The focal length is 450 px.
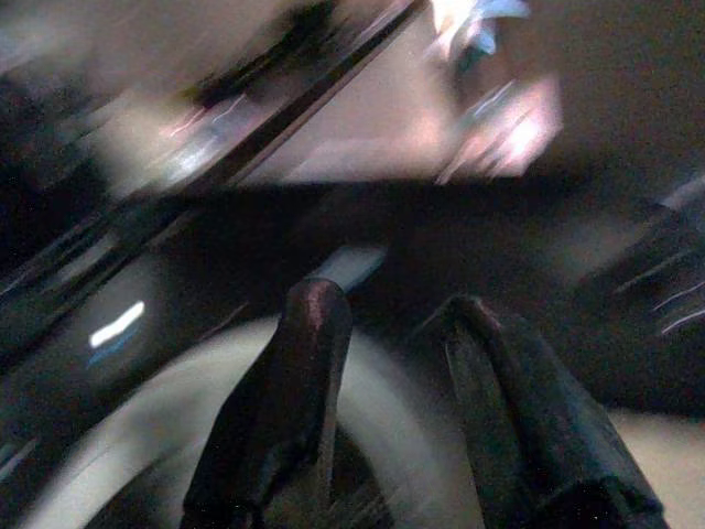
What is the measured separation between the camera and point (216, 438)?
0.063 m

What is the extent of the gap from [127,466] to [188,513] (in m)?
0.372

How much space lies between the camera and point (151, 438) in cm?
36.4

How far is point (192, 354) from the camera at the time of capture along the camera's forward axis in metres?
0.366

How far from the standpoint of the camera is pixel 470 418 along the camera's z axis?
0.264 feet

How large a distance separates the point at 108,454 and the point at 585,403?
410 mm

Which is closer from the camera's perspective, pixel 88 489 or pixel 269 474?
pixel 269 474

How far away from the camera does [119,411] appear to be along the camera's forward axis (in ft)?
1.234

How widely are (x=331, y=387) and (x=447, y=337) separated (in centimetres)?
2.8

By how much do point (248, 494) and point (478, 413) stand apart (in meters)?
0.041

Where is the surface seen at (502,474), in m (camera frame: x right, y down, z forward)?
(0.022, 0.032, 0.067)

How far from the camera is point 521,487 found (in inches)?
2.43

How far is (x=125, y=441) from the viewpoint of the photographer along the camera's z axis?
36.9 centimetres

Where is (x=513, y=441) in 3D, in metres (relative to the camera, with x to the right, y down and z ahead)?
(0.023, 0.025, 0.064)

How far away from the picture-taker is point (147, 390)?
0.373 metres

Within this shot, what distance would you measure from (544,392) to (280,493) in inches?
1.58

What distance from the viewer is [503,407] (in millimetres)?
67

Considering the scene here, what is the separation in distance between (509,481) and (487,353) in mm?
20

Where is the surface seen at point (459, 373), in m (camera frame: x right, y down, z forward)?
(0.020, 0.021, 0.086)

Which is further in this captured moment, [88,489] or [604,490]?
[88,489]
